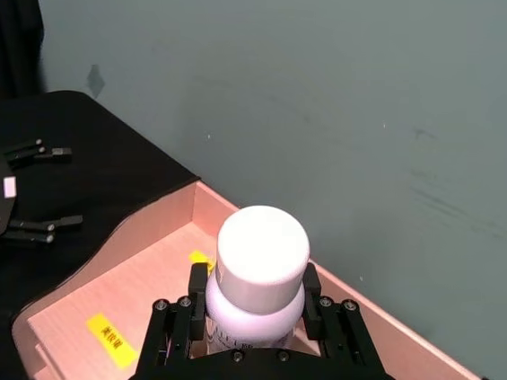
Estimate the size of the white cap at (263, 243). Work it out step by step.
True size ≈ 4.0 cm
Opposite edges: (258, 312), (266, 206)
Apparent size = √((266 - 258)² + (312 - 206)²) = 106 px
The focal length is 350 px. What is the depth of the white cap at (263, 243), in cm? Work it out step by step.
Distance from the camera = focal length × true size / apparent size = 350 × 4.0 / 106 = 13.2 cm
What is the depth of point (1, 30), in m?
0.787
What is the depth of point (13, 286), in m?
0.378
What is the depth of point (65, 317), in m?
0.274
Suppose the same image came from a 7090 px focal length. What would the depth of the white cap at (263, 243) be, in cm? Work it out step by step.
Distance from the camera = focal length × true size / apparent size = 7090 × 4.0 / 106 = 267.5 cm
